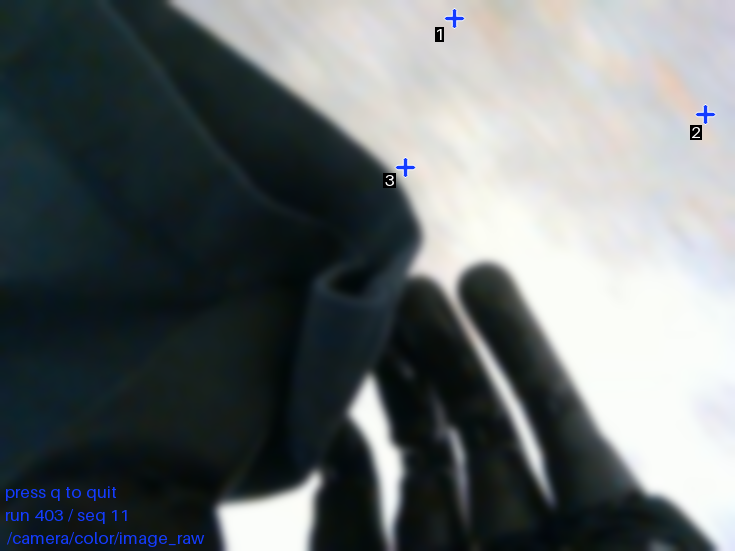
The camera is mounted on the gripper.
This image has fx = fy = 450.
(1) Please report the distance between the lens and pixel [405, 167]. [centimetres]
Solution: About 53.7 centimetres.
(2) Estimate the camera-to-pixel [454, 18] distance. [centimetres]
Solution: About 46.1 centimetres.
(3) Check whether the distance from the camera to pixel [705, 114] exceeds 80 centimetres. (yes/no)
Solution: No.
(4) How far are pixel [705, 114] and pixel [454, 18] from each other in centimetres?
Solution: About 28.9 centimetres.
